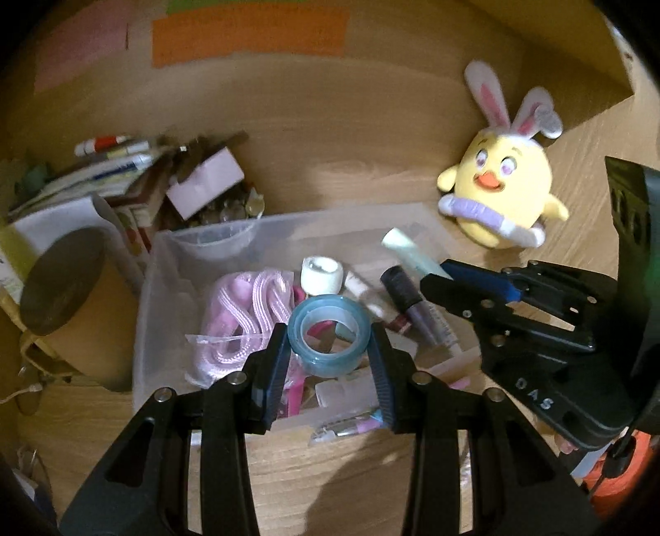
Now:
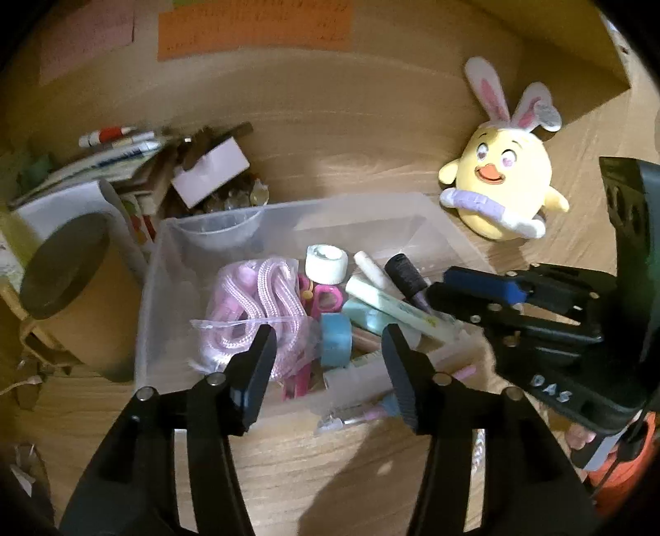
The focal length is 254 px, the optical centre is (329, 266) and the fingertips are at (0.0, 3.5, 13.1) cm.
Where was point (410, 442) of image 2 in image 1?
[400, 453]
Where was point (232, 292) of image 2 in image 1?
[226, 305]
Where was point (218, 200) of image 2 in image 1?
[214, 210]
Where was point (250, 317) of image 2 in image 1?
[245, 332]
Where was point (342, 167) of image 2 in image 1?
[339, 175]
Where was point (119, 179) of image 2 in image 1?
[113, 194]
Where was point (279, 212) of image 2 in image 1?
[274, 223]
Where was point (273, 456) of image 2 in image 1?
[268, 466]
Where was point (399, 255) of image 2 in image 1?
[395, 267]
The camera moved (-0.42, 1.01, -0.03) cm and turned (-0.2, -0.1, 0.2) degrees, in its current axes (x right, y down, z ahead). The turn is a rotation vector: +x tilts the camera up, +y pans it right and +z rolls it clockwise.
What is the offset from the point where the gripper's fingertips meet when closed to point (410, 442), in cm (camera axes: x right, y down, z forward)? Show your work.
Match in image 1: (400, 453)
Lens distortion: too large to triangulate
Depth ~ 15.1 cm
Right of the camera ~ 6.1 cm
Down from the camera ~ 13.3 cm
Offset = (right, down, depth) - fingertips = (6.1, 13.3, 15.1) - (0.0, 3.5, 13.1) = (6.1, 9.8, 2.0) cm
If I closed now, would that point be between the fingertips? no
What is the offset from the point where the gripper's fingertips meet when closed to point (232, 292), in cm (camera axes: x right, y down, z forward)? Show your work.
Match in image 1: (226, 305)
Lens distortion: too large to triangulate
Depth ~ 18.7 cm
Right of the camera ~ -7.6 cm
Down from the camera ~ 2.0 cm
Offset = (right, down, depth) - fingertips = (-7.6, 2.0, 18.7) - (0.0, 3.5, 13.1) = (-7.6, -1.5, 5.6) cm
If I closed now, would that point be between the fingertips? no
